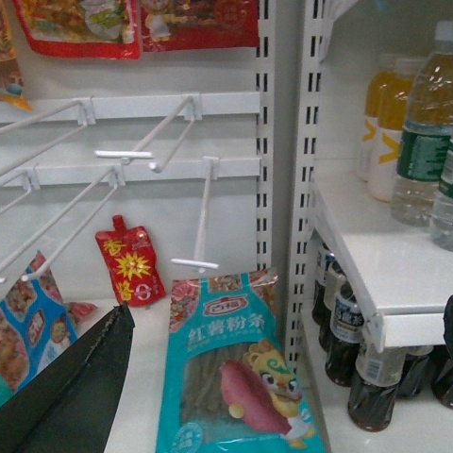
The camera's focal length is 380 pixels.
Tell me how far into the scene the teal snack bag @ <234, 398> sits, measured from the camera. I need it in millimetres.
478

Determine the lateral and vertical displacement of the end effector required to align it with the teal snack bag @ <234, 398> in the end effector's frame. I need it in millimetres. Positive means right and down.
-28, 350

